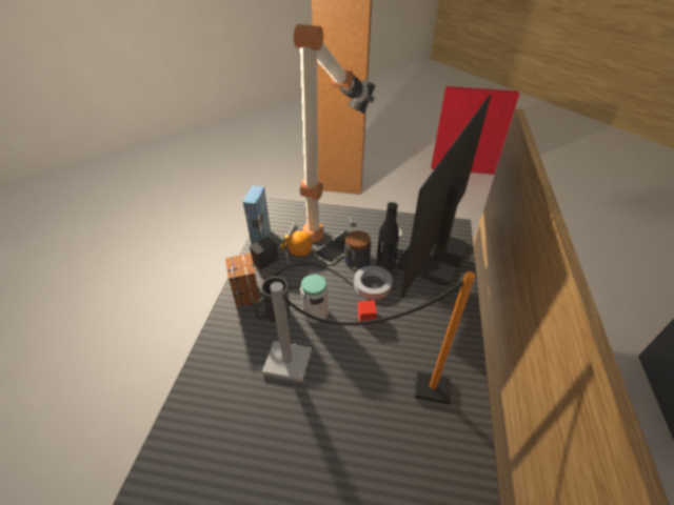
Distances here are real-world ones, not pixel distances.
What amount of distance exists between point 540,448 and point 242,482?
56.7 centimetres

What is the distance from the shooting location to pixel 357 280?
3.842 ft

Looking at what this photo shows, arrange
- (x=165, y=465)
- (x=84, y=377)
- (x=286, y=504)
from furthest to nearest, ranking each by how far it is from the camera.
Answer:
1. (x=84, y=377)
2. (x=165, y=465)
3. (x=286, y=504)

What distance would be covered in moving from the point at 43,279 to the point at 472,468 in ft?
7.04

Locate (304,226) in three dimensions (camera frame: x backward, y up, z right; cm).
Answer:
(-133.0, 8.5, -10.6)

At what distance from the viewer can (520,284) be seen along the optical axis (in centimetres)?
92.2

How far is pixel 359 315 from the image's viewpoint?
1080 mm

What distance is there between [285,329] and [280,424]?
20.9 centimetres

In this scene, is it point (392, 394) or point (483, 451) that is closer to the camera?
point (483, 451)

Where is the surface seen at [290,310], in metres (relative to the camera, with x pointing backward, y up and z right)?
(-1.102, -0.160, -0.128)

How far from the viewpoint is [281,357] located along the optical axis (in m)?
1.00

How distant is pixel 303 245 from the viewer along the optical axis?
123.0 cm

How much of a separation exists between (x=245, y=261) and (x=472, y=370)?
2.111 feet

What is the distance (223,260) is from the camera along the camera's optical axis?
2131 millimetres

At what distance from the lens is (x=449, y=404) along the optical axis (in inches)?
36.27

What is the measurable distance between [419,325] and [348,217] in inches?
19.72

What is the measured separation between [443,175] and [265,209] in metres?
0.58

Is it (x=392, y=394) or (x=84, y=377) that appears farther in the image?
(x=84, y=377)

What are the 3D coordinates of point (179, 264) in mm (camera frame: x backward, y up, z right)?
(-2107, -63, -822)

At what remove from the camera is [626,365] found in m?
1.68

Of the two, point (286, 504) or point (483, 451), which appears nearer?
point (286, 504)

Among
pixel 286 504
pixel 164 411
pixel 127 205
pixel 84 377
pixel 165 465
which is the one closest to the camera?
pixel 286 504

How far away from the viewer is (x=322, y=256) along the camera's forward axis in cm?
126.7
